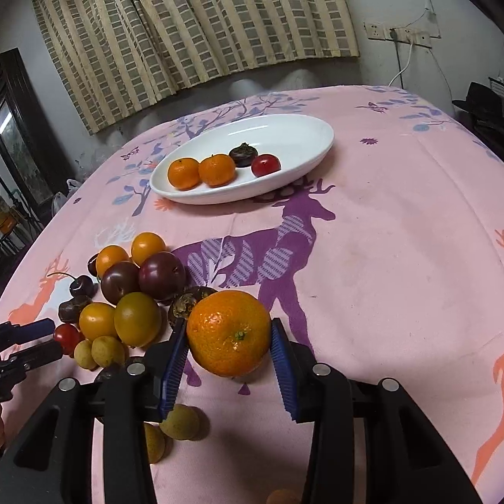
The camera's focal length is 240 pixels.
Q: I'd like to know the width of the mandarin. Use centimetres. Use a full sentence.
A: The span of the mandarin from edge to edge is 4.0 cm.
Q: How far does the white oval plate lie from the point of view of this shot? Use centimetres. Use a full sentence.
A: In camera coordinates, the white oval plate has a depth of 29.9 cm.
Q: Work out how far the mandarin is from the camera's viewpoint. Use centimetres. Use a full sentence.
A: The camera sees the mandarin at a depth of 10.1 cm.
